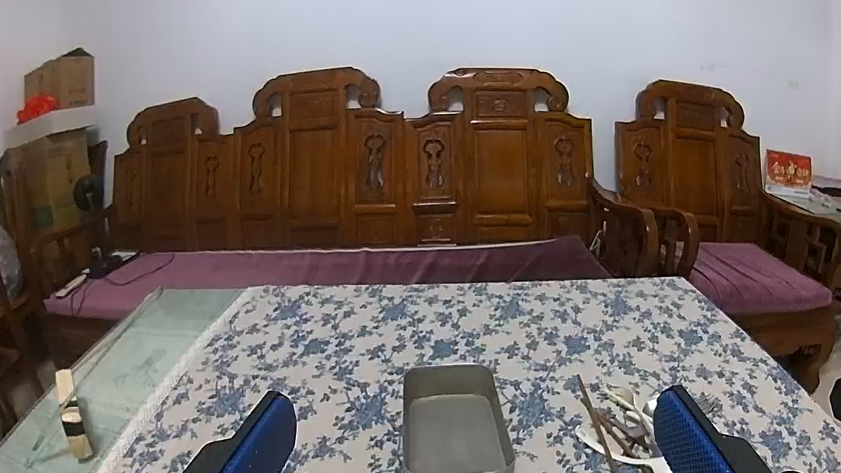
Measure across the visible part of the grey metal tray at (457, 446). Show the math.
Physical size: about 13.5 cm
Opposite edges: (402, 439), (507, 432)
Size in the image = sqrt((507 - 402)^2 + (439 - 432)^2) = 105 px
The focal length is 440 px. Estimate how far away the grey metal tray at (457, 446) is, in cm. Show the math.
Depth = focal length * physical size / size in the image = 440 * 13.5 / 105 = 56.6 cm
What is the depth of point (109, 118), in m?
1.494
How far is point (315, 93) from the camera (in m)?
1.526
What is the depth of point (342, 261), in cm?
144.0
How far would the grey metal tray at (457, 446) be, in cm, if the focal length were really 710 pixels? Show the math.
Depth = focal length * physical size / size in the image = 710 * 13.5 / 105 = 91.3 cm
